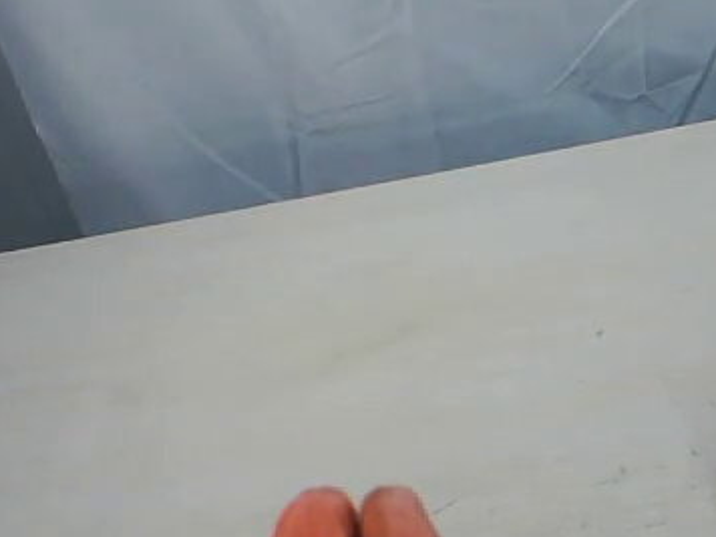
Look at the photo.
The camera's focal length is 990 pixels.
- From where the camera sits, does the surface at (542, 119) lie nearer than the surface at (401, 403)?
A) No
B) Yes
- A) No
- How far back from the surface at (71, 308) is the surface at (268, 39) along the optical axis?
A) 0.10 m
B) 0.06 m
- A) 0.10 m
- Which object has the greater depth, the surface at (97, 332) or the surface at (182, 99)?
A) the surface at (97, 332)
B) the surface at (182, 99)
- B) the surface at (182, 99)
